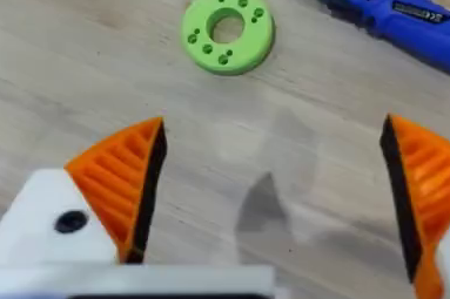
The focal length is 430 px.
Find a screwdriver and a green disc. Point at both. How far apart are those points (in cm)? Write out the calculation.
Screwdriver: pixel (376, 1), depth ≈ 38.2 cm
Green disc: pixel (233, 58), depth ≈ 40.6 cm
Offset across the image ≈ 13.8 cm
Depth offset = 40.6 − 38.2 = 2.4 cm
Straight-line distance = √(offset across the image² + depth offset²) = √(13.8² + 2.4²) = 14.0 cm
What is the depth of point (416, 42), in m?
0.379
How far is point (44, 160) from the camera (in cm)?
42.5
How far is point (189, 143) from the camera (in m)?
0.412
